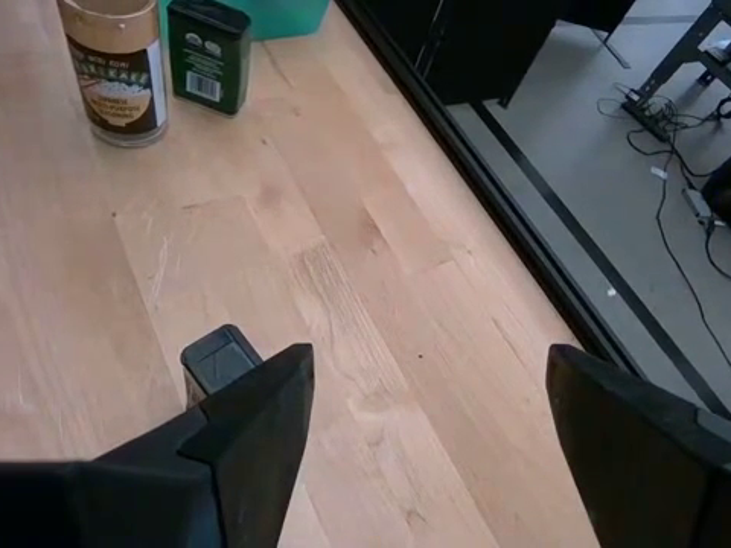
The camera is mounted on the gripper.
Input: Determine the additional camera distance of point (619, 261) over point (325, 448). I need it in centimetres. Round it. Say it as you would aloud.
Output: one hundred forty centimetres
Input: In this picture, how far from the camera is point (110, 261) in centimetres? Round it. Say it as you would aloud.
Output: thirty-four centimetres
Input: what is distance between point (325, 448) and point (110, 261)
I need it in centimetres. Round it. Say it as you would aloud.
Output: nineteen centimetres
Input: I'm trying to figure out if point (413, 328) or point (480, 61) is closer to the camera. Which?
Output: point (413, 328)
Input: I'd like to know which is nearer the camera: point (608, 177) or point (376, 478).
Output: point (376, 478)
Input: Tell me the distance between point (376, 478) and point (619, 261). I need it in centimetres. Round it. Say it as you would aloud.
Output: one hundred sixty-eight centimetres
